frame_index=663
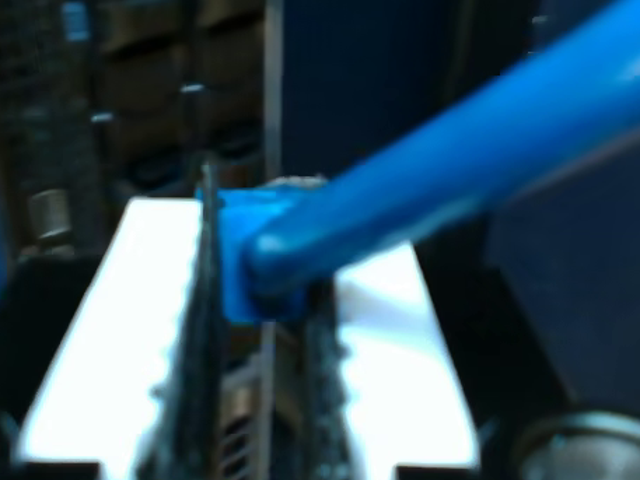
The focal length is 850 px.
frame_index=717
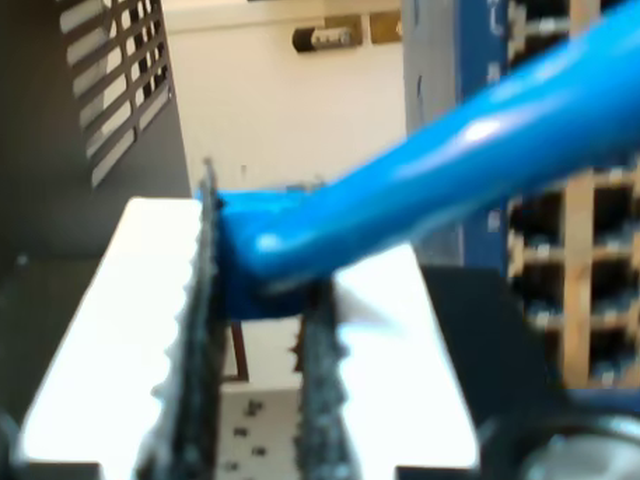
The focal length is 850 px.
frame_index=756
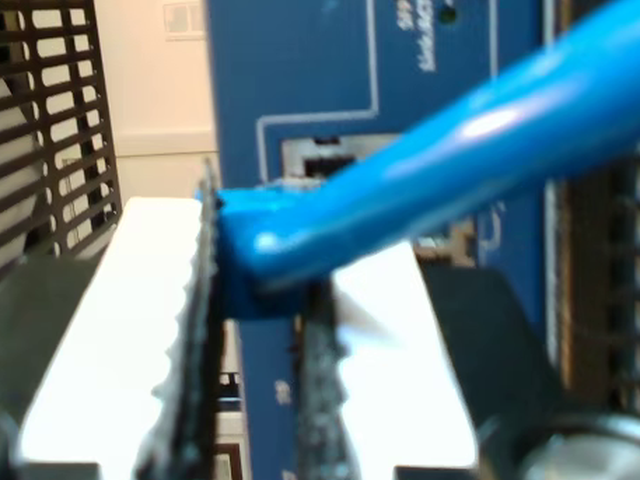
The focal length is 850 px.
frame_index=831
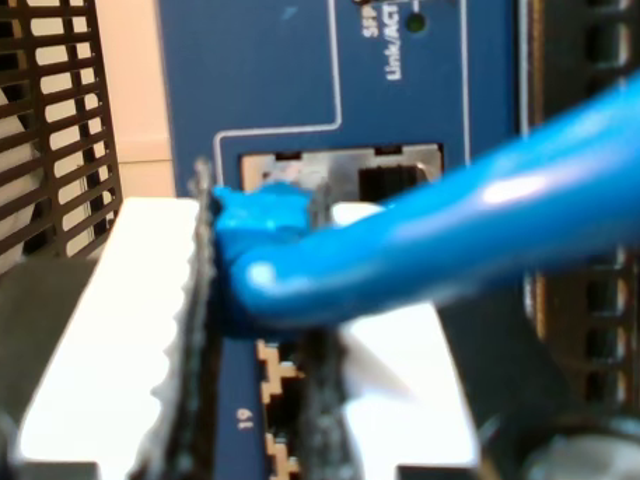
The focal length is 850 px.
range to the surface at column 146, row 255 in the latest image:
0.09 m
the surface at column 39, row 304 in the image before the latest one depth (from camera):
0.08 m
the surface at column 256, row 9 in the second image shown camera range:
1.48 m
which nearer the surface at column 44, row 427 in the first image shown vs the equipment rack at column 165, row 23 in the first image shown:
The surface at column 44, row 427 in the first image shown
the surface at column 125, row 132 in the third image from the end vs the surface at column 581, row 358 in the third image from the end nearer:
The surface at column 581, row 358 in the third image from the end
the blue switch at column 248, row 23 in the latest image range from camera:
0.10 m
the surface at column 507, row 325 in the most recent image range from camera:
0.08 m
